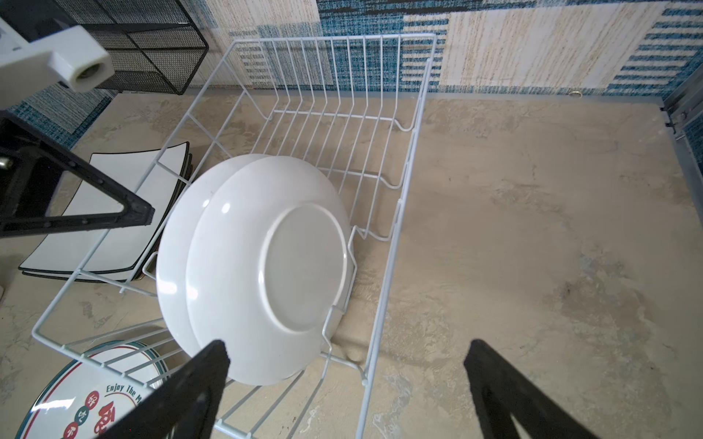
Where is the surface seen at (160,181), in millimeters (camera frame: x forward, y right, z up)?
(420, -319, 56)

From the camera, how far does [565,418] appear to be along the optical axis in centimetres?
5.9

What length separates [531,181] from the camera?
1.118ft

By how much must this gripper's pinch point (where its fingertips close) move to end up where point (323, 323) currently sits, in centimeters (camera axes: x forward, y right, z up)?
(14.8, -2.3, -4.8)

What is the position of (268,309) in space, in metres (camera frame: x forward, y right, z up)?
(0.190, -0.061, -0.067)

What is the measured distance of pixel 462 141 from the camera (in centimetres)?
39.0

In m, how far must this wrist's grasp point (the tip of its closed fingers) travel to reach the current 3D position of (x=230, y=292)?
0.115

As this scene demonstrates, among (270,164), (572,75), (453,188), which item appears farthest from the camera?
(572,75)

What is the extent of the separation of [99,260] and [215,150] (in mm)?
242

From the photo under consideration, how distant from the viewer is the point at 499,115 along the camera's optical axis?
39.9cm

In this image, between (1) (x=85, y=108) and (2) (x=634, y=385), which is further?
(1) (x=85, y=108)

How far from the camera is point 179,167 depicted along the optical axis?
413 mm

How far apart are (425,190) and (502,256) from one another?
0.417 feet

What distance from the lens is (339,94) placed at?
1.620 ft

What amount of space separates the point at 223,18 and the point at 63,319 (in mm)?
543

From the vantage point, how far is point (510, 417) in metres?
0.077

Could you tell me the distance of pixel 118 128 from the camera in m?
0.574

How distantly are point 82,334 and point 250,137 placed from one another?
0.384 metres

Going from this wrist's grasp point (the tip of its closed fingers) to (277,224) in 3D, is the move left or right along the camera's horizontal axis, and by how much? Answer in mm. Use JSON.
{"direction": "left", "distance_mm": 56}

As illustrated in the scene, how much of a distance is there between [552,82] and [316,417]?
574 mm

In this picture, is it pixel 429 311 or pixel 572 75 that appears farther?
pixel 572 75

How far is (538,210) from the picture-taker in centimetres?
32.2

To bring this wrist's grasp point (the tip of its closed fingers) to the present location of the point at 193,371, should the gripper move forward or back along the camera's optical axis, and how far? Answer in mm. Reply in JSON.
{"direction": "back", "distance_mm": 18}

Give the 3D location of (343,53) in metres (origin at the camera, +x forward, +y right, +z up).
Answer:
(0.459, -0.008, 0.284)

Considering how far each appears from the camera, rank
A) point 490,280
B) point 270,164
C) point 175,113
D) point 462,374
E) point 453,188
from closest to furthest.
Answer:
point 270,164 < point 462,374 < point 490,280 < point 453,188 < point 175,113

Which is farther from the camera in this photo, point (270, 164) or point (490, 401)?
point (270, 164)

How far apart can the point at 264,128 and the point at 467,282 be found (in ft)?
1.408
